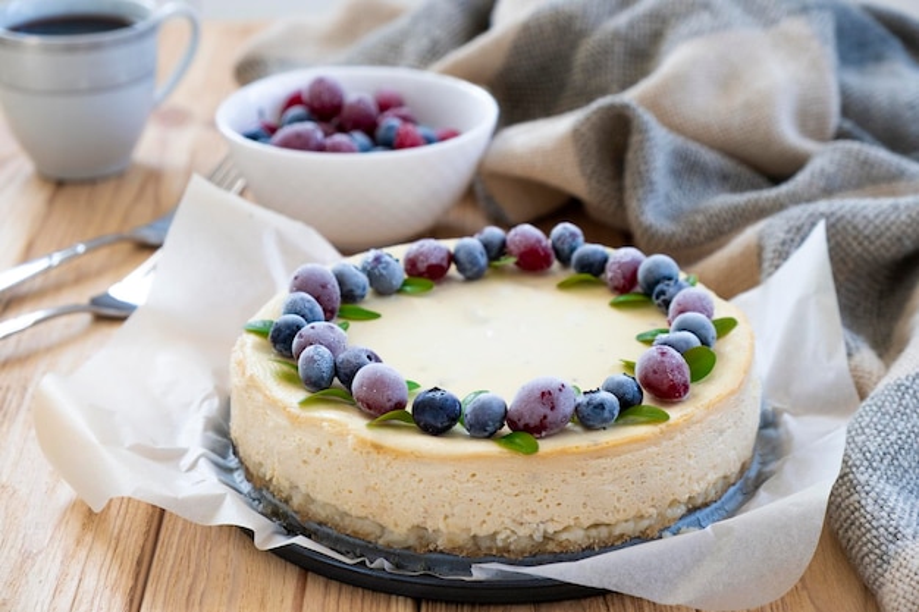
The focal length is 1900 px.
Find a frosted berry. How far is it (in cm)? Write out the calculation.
Position in the image: (542, 407)
Opposite edges: (508, 424), (573, 391)
Size in pixels = sqrt((573 - 508)^2 + (424 - 391)^2) = 73 px
Real size: about 2.6 cm
Distance from the camera = focal length * real size / size in pixels = 1900 * 2.6 / 73 = 67.7 cm
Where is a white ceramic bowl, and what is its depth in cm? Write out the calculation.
Position in the image: (363, 178)
Opposite edges: (237, 160), (483, 151)
Size in pixels = sqrt((483 - 237)^2 + (160 - 151)^2) = 246 px
Real size: about 12.2 cm
Distance from the camera = focal length * real size / size in pixels = 1900 * 12.2 / 246 = 94.2 cm
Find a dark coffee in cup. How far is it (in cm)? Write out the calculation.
Position in the image: (72, 24)
Opposite edges: (9, 28), (132, 22)
Size in pixels = sqrt((132 - 9)^2 + (28 - 22)^2) = 123 px
Real size: about 6.8 cm
Distance from the camera = focal length * real size / size in pixels = 1900 * 6.8 / 123 = 105.0 cm
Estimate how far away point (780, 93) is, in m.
1.000
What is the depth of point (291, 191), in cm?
93.3
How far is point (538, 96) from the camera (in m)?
1.065
